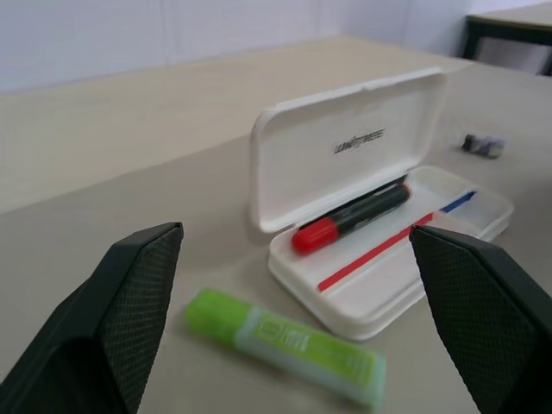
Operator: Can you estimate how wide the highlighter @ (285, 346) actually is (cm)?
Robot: I'd estimate 2.3 cm.
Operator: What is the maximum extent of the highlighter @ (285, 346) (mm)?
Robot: I make the highlighter @ (285, 346) about 108 mm.
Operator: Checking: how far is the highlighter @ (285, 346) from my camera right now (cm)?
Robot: Around 17.3 cm.
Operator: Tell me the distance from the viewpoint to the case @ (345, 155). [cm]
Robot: Maybe 23.4 cm.
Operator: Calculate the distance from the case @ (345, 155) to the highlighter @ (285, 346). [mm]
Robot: About 130 mm, straight-line.
